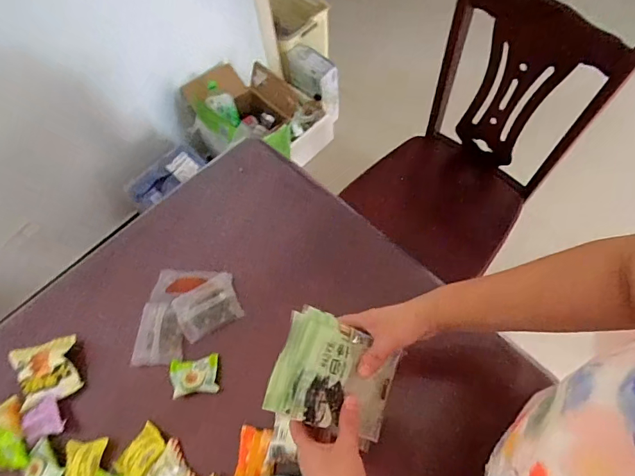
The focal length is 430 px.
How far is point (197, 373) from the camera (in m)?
0.658
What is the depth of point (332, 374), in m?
0.462
